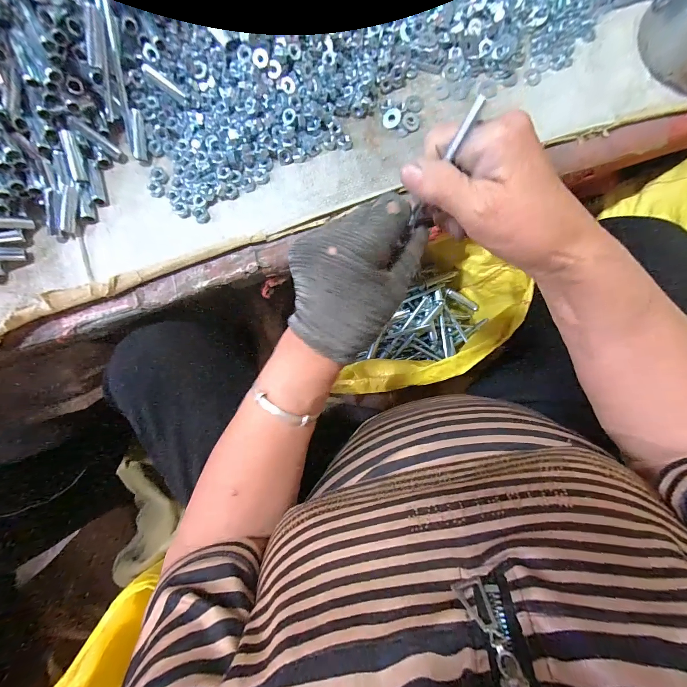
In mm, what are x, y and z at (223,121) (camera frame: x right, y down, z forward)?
(-117, -216, 304)

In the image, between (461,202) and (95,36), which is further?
(95,36)

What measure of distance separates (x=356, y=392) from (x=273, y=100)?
31.9 cm

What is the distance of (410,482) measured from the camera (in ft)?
0.752

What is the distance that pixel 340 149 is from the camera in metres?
0.321

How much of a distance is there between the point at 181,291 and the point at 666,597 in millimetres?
380

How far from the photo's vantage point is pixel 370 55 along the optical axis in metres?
0.317

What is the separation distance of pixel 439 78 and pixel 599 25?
18.4 cm

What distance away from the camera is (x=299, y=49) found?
11.86 inches

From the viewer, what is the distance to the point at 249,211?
0.314 m

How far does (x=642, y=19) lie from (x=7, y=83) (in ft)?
2.009

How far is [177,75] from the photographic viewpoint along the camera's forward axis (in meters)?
0.291

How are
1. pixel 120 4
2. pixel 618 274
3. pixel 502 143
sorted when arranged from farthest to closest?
pixel 120 4, pixel 618 274, pixel 502 143

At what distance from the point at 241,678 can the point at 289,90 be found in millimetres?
434

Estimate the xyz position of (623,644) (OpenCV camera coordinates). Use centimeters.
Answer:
(11.3, 12.2, 12.6)

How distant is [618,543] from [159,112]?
1.561 feet

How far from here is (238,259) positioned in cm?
31.2

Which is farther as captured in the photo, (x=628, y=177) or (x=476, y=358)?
(x=628, y=177)

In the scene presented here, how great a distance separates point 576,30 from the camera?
1.083ft

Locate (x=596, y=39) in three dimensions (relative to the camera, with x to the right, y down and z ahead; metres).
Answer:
(0.272, -0.327, 0.336)

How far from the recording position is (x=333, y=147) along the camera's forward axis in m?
0.320

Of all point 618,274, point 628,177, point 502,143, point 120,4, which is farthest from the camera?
point 628,177
